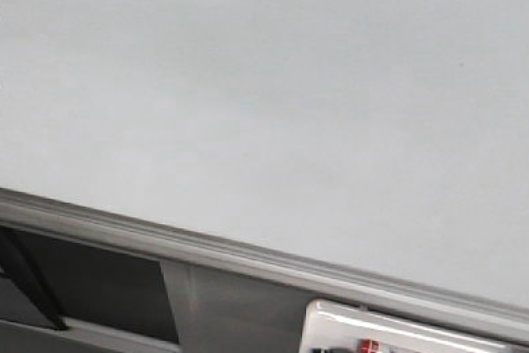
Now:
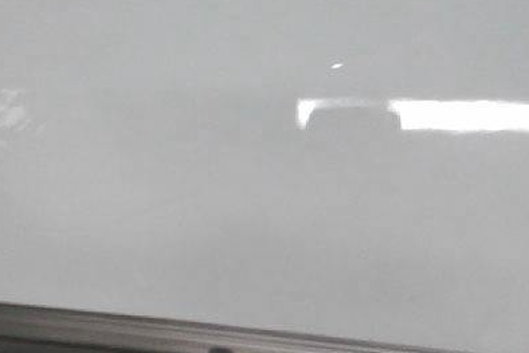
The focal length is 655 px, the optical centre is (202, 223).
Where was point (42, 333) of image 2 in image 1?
[96, 234]
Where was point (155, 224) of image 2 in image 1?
[220, 150]
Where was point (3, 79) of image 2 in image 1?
out of view
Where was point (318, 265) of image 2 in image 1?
[386, 211]
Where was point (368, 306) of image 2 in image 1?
[427, 254]
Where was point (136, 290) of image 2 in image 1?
[193, 208]
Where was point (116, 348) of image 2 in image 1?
[169, 257]
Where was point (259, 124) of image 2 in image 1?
[351, 65]
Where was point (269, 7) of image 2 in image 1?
out of view
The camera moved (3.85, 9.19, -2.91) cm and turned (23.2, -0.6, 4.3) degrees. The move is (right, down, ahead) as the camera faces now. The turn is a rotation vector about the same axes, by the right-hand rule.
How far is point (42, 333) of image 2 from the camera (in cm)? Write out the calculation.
Same point in image 1: (96, 234)
Lens distortion: small
With the camera's turn undone = (96, 234) rotated by (-23.2, 0.6, -4.3) degrees = (105, 525)
Shift in y = 525 - 333 = 192 px
Pixels from centre = 525 - 223 = 302 px
Depth = (focal length * move down - pixels from centre * move ahead) / shift = (655 * 9.19 - 302 * (-2.91)) / 192 = (6019.45 - (-878.82)) / 192 = 6898.27 / 192 = 35.9 cm
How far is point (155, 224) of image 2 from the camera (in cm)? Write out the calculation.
Same point in image 1: (220, 150)
Lens distortion: small
With the camera's turn undone = (220, 150) rotated by (-23.2, 0.6, -4.3) degrees = (232, 420)
Shift in y = 420 - 224 = 196 px
Pixels from centre = 420 - 223 = 197 px
Depth = (focal length * move down - pixels from centre * move ahead) / shift = (655 * 9.19 - 197 * (-2.91)) / 196 = (6019.45 - (-573.27)) / 196 = 6592.72 / 196 = 33.6 cm
